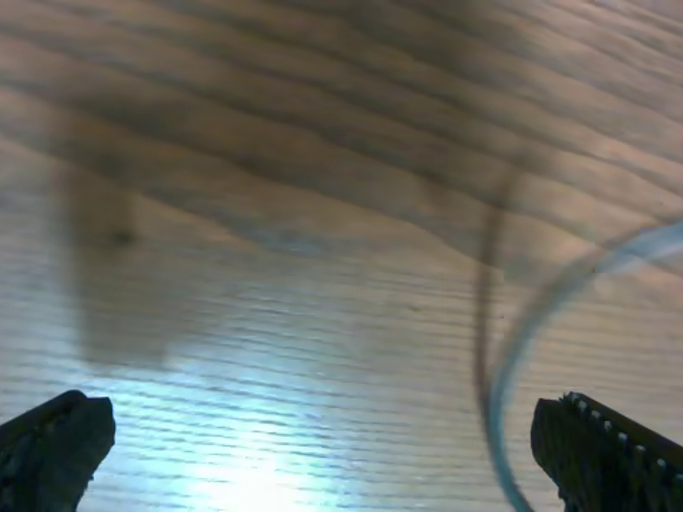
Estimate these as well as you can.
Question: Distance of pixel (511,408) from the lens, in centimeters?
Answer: approximately 16.7 centimeters

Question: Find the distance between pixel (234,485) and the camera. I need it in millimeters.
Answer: approximately 148 millimeters

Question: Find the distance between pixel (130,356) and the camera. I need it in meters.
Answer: approximately 0.134 meters

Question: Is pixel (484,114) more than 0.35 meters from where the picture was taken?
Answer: no

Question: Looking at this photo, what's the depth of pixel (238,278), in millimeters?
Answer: approximately 138 millimeters

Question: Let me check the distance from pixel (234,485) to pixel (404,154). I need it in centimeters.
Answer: approximately 11.9 centimeters

